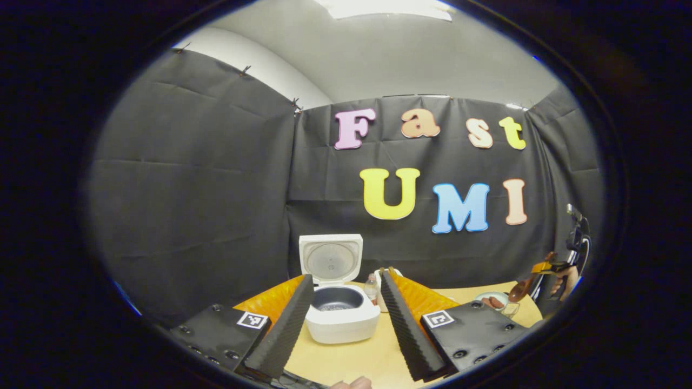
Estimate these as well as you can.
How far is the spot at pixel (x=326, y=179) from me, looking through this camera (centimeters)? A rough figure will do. Around 118 centimeters.
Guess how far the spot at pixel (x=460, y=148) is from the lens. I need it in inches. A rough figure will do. Approximately 35 inches.
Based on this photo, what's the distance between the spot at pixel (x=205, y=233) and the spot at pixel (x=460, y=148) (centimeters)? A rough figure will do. I'd say 154 centimeters.
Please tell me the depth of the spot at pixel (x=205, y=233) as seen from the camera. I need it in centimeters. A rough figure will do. Estimated at 61 centimeters.
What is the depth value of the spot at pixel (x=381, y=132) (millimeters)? 1100 millimeters or so.
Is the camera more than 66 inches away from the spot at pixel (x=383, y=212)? No
